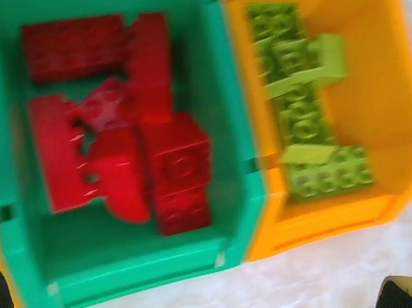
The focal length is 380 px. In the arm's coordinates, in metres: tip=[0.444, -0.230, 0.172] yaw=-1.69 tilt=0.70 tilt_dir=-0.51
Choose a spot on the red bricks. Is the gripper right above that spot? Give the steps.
Red bricks: pixel (120, 125)
Going straight down, the gripper lands at: (127, 257)
Offset right in the picture: about -0.005 m
Offset up in the picture: about 0.075 m
Picture right, in the arm's axes = (cos(yaw), sin(yaw)) = (cos(-1.69), sin(-1.69)) = (-0.119, -0.993)
Picture up, in the arm's axes = (-sin(yaw), cos(yaw)) = (0.993, -0.119)
Move = offset right * picture right + offset up * picture up = -0.005 * (-0.119, -0.993) + 0.075 * (0.993, -0.119) = (0.075, -0.004) m
New position = tip + move = (0.444, -0.230) + (0.075, -0.004) = (0.519, -0.234) m
Length of the move = sqrt(0.075^2 + (-0.004)^2) = 0.075 m
Lined up (within 0.02 m)? 0.075 >= 0.02, so no
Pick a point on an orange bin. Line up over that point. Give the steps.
Orange bin: pixel (390, 67)
Going straight down, the gripper lands at: (127, 257)
Offset right in the picture: about 0.157 m
Offset up in the picture: about 0.116 m
Picture right, in the arm's axes = (cos(yaw), sin(yaw)) = (cos(-1.69), sin(-1.69)) = (-0.119, -0.993)
Picture up, in the arm's axes = (-sin(yaw), cos(yaw)) = (0.993, -0.119)
Move = offset right * picture right + offset up * picture up = 0.157 * (-0.119, -0.993) + 0.116 * (0.993, -0.119) = (0.097, -0.170) m
New position = tip + move = (0.444, -0.230) + (0.097, -0.170) = (0.541, -0.400) m
Length of the move = sqrt(0.097^2 + (-0.170)^2) = 0.196 m
Lined up already (within 0.02 m)? 0.196 >= 0.02, so no
